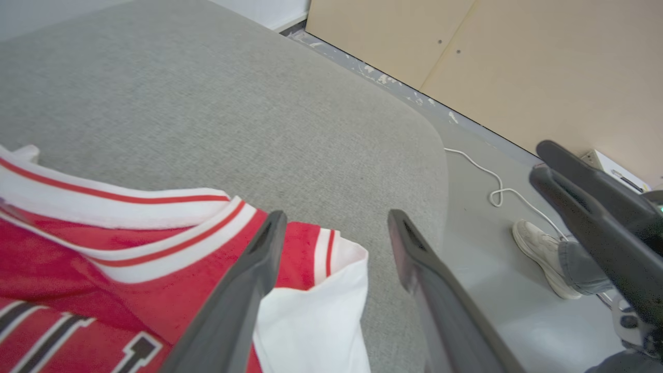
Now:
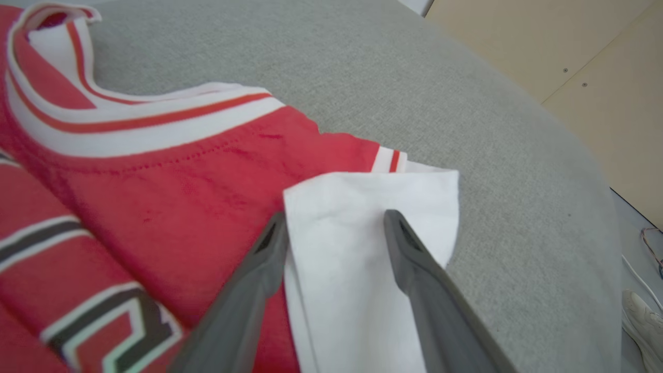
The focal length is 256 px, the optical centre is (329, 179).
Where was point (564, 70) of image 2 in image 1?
[439, 42]
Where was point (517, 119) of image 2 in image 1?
[332, 105]
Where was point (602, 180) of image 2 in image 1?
[425, 141]
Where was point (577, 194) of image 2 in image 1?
[381, 159]
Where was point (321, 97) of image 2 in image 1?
[96, 130]
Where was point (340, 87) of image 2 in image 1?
[122, 116]
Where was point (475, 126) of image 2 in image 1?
[273, 122]
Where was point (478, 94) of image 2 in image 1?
[293, 90]
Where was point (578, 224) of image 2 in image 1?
[371, 186]
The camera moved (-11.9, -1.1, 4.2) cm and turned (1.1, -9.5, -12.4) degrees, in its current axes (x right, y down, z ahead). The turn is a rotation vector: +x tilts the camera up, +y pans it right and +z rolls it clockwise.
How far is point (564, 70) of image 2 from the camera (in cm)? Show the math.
Match in image 1: (439, 42)
Lens distortion: too large to triangulate
Depth ≈ 78.2 cm
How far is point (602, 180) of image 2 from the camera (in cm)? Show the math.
Match in image 1: (425, 141)
Lens distortion: too large to triangulate
Depth ≈ 27.2 cm
